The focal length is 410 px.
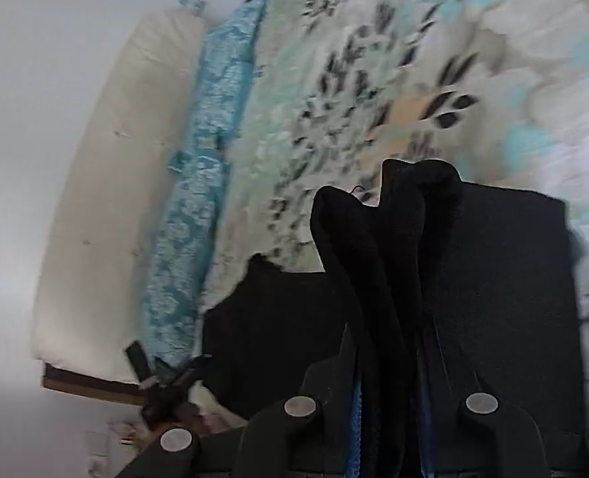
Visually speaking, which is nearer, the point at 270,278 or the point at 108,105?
the point at 270,278

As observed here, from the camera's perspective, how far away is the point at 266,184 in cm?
79.8

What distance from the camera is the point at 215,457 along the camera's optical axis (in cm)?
7.4

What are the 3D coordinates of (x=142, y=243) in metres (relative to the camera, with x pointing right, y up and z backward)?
(-0.561, -0.021, -1.409)

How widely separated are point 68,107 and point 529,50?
1.808 metres

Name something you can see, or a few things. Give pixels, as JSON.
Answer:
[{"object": "black pants", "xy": [504, 284]}]

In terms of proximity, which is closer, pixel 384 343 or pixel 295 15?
pixel 384 343

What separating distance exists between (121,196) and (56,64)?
78.6 cm

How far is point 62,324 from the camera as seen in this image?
1275mm

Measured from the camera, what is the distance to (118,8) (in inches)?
67.35

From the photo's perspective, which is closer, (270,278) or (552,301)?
(552,301)

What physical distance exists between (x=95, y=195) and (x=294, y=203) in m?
1.083

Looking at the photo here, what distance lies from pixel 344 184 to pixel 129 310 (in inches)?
44.90

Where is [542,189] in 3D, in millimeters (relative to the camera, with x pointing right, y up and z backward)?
(149, 30, -210)

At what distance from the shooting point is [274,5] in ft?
4.186

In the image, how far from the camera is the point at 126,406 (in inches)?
54.28

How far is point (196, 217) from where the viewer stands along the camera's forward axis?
1135mm

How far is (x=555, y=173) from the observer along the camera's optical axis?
0.202m
